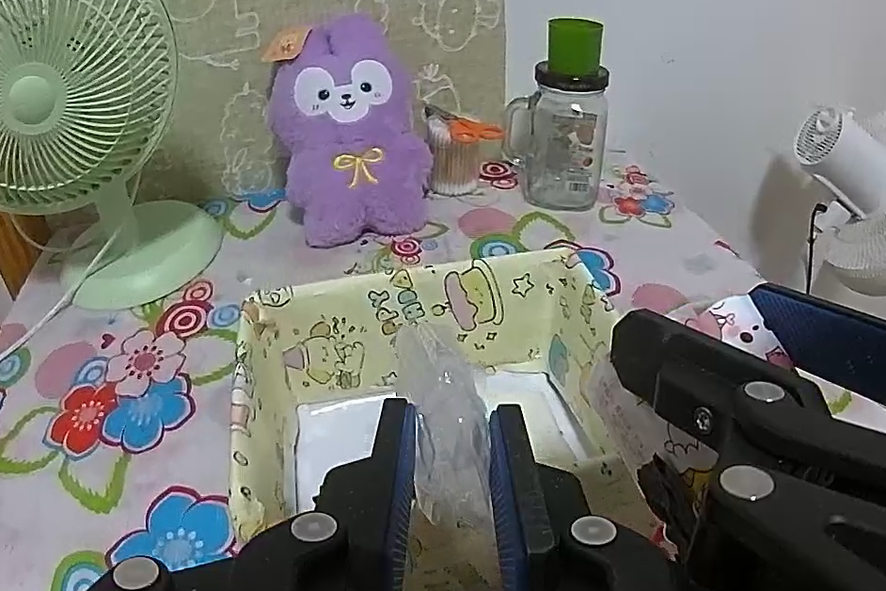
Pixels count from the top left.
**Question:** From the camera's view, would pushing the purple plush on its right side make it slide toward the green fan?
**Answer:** yes

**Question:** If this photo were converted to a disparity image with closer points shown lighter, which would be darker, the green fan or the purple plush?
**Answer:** the purple plush

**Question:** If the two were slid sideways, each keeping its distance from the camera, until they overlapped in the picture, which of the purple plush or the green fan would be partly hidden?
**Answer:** the purple plush

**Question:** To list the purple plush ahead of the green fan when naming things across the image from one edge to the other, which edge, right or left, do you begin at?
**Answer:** right

